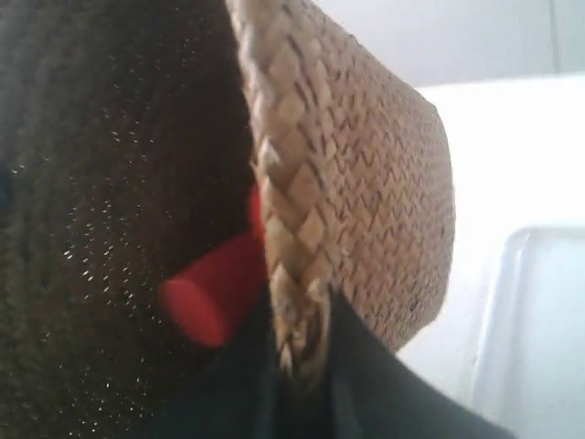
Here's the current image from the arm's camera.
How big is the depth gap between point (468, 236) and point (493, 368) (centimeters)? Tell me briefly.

That's about 11.4cm.

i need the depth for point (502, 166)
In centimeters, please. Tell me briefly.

It's roughly 54.0cm from the lens.

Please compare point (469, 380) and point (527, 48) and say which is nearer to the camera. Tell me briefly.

Point (469, 380), by the look of it.

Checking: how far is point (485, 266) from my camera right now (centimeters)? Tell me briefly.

Approximately 43.9cm.

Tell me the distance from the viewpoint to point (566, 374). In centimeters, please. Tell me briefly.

The camera is 33.9cm from point (566, 374).

